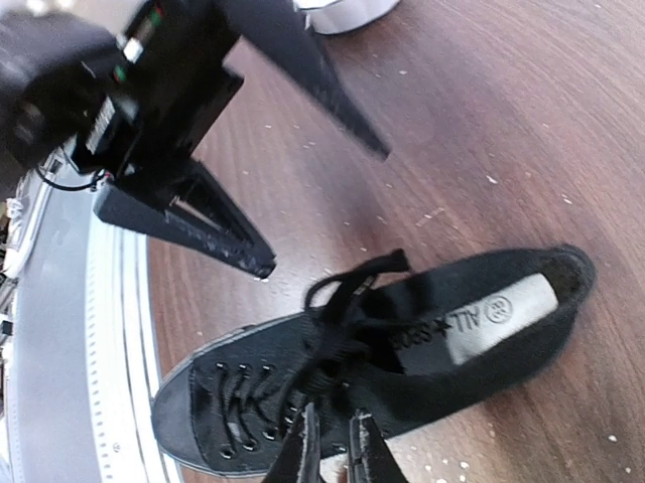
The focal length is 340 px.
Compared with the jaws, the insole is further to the right in the image.
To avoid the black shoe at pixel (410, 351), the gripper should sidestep left.
